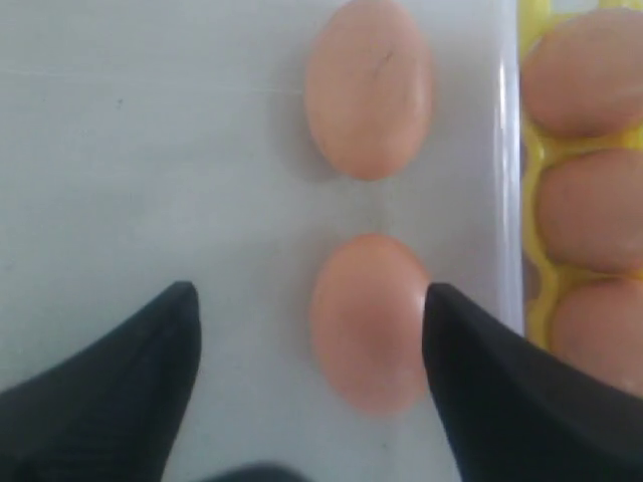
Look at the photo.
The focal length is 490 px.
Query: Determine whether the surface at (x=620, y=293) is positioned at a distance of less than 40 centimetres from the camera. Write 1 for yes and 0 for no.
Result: 1
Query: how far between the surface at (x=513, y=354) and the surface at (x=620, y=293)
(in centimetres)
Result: The vector from the surface at (x=513, y=354) to the surface at (x=620, y=293) has a length of 12.5 centimetres.
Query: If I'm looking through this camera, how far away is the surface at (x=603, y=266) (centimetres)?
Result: The surface at (x=603, y=266) appears at a camera distance of 18.9 centimetres.
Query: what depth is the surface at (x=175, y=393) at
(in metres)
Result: The camera sees the surface at (x=175, y=393) at a depth of 0.112 metres.
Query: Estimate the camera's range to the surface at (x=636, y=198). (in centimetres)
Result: The surface at (x=636, y=198) appears at a camera distance of 18.2 centimetres.
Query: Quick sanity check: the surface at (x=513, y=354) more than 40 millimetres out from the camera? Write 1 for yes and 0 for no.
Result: 1
